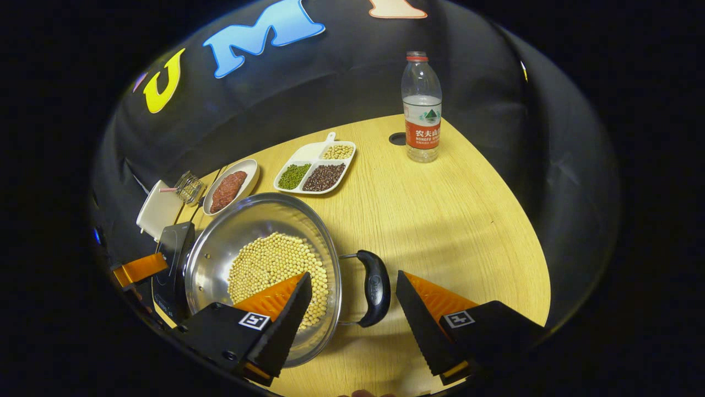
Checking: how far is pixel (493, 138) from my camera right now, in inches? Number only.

17.6

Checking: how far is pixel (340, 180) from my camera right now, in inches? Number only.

12.7

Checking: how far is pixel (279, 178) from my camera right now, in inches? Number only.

14.2

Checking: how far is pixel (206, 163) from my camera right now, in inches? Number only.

21.1

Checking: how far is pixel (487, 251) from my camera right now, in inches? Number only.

6.9

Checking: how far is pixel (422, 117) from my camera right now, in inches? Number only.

8.8

